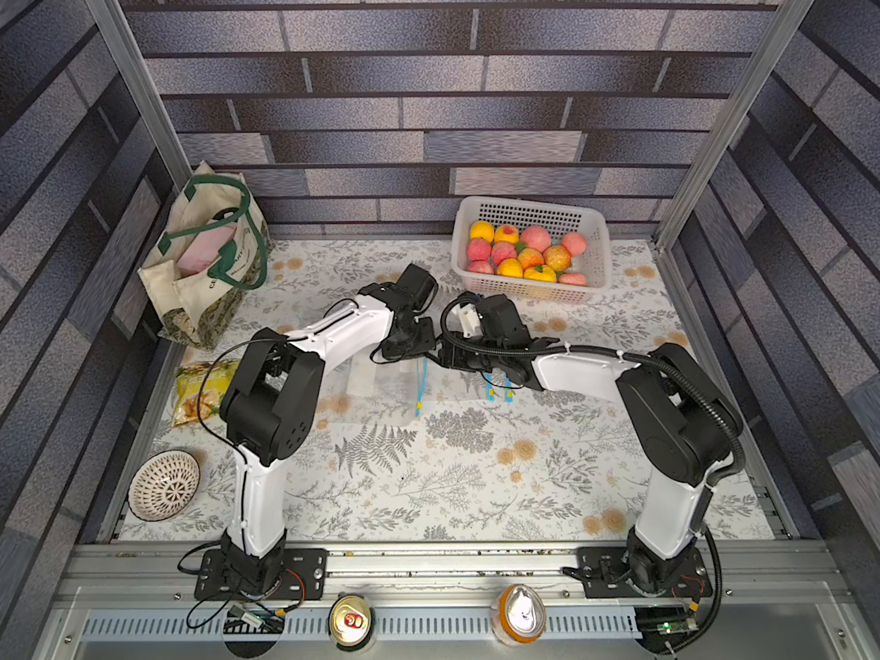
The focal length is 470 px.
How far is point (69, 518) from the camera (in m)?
0.77
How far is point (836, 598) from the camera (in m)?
0.74
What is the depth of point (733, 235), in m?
1.01
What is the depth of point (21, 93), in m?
0.66
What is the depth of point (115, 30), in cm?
83.8
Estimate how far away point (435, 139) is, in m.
1.06
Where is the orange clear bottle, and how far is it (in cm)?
(519, 612), 62.5 cm
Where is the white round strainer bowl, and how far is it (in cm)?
(164, 483), 83.1 cm
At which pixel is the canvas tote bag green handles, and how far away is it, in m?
(214, 254), 0.922 m
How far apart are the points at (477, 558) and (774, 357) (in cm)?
66.3
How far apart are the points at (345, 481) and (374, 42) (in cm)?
81.7
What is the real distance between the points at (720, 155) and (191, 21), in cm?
111.7
